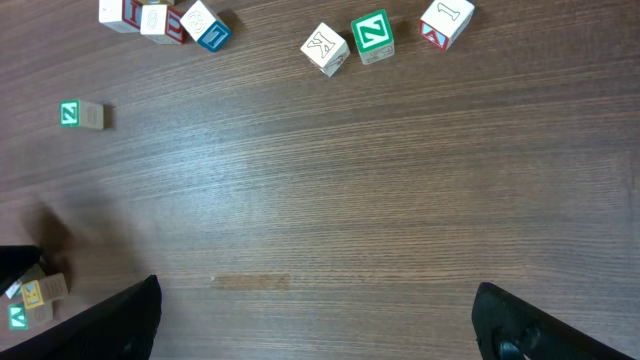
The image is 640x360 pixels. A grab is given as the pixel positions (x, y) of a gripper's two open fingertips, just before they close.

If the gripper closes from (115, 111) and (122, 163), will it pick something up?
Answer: No

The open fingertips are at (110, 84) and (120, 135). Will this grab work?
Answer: No

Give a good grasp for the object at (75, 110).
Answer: [[86, 91], [93, 142]]

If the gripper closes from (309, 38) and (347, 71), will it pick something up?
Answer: Yes

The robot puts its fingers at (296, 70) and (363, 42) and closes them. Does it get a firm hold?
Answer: No

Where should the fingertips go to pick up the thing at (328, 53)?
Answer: [[302, 41], [345, 79]]

